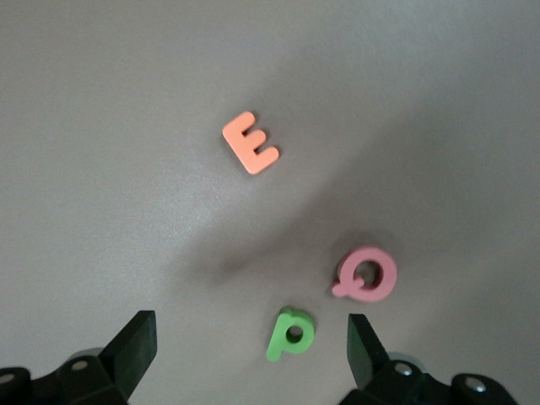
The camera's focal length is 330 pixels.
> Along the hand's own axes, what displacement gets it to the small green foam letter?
1.7 centimeters to the right, 2.2 centimeters down and 3.1 centimeters forward.
